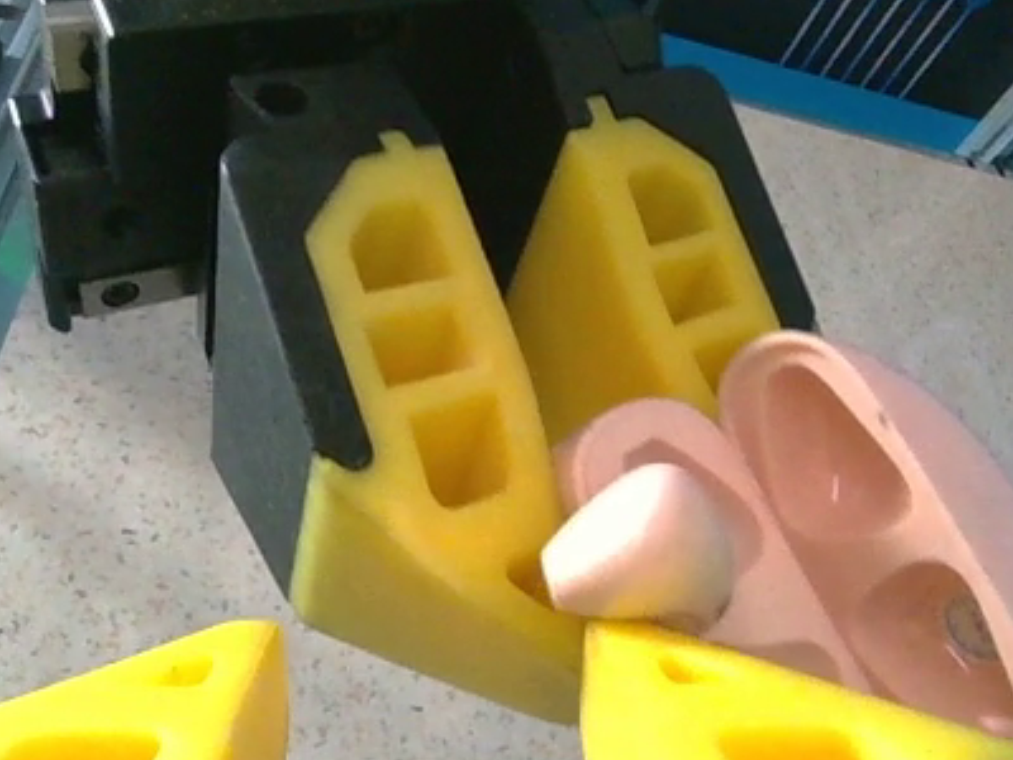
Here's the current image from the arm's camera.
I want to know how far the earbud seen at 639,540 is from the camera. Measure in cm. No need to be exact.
8
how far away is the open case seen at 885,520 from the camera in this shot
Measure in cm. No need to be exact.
10
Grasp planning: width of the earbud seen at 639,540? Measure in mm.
16
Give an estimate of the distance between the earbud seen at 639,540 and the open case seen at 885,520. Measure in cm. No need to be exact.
3
